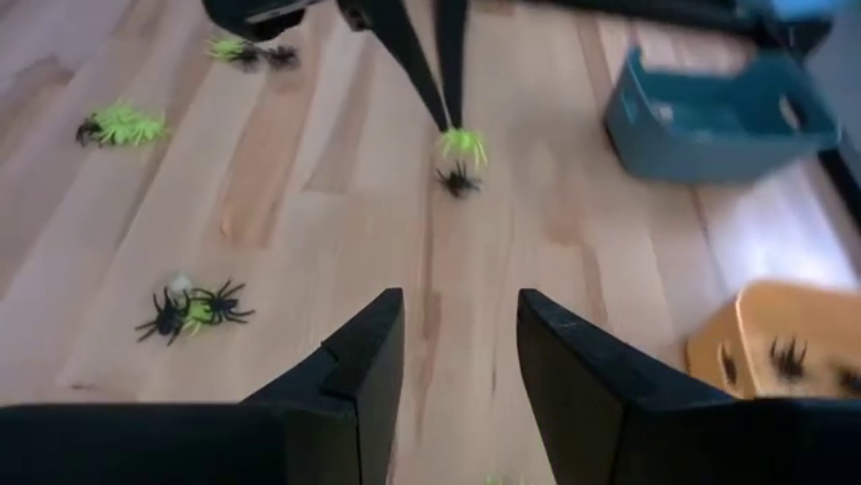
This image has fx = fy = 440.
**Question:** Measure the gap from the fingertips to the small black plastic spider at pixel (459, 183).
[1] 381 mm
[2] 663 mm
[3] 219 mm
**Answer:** 3

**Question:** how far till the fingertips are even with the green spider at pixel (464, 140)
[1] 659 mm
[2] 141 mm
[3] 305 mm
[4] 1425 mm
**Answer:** 2

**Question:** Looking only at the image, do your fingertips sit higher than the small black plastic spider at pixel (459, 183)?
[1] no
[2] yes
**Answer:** 1

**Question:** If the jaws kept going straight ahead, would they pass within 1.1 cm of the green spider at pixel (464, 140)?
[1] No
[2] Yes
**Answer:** 1

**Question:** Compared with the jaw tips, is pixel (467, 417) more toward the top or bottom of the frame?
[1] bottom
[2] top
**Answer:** 1

